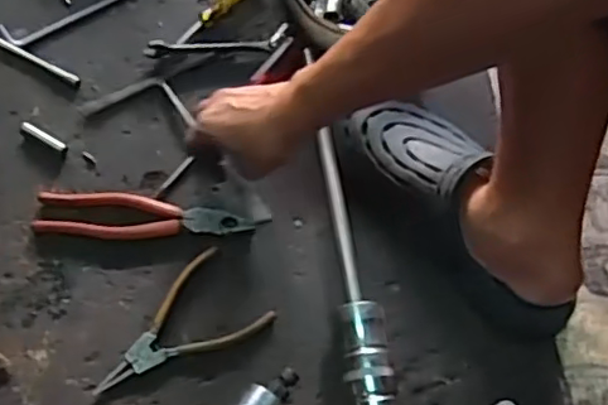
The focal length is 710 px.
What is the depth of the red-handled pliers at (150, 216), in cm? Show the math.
Edges: (35, 216), (271, 216)
Physical span across the view ≈ 22.6 cm
Span in the image = 271 − 35 = 236 px
Distance from the camera = focal length × physical span / span in the image = 710 × 22.6 / 236 = 68.0 cm
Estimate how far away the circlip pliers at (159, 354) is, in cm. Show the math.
Edges: (93, 398), (275, 314)
Physical span across the view ≈ 17.9 cm
Span in the image = √((275 − 93)² + (398 − 314)²) = 200 px
Distance from the camera = focal length × physical span / span in the image = 710 × 17.9 / 200 = 63.5 cm
